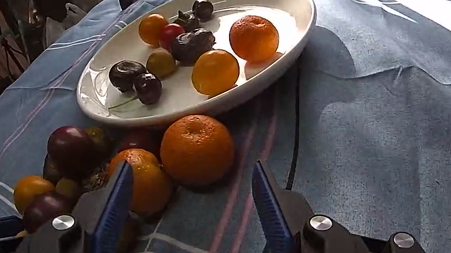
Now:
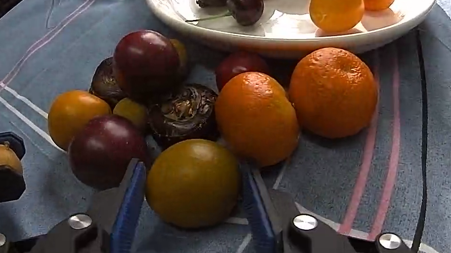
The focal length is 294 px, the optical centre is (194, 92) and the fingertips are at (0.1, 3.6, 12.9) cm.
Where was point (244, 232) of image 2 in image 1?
out of view
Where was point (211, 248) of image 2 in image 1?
out of view
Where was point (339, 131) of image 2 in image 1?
[202, 181]
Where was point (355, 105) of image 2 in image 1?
[203, 160]
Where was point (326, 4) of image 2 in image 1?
[202, 74]
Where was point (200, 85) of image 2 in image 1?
[110, 160]
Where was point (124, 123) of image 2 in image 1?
[58, 196]
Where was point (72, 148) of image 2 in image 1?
[24, 217]
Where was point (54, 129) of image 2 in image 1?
[18, 205]
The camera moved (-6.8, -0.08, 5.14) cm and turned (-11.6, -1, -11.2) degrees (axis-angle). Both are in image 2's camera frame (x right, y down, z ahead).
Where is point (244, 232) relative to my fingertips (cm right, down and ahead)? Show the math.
Match in image 1: out of view, so can't triangulate
Depth by eye ≈ 11.2 cm
Right of the camera ≈ 2.1 cm
Down from the camera ≈ 5.8 cm
Offset = (right, down, depth) - fingertips = (2.1, 5.8, 11.2) - (0.1, 3.6, 12.9) = (2.0, 2.2, -1.7) cm
Would closing now pinch that exact spot? maybe
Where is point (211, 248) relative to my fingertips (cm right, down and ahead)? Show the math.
Match in image 1: out of view, so can't triangulate
Depth by eye ≈ 10.9 cm
Right of the camera ≈ 0.7 cm
Down from the camera ≈ 6.4 cm
Offset = (right, down, depth) - fingertips = (0.7, 6.4, 10.9) - (0.1, 3.6, 12.9) = (0.6, 2.8, -2.0) cm
Would closing now pinch that exact spot? no
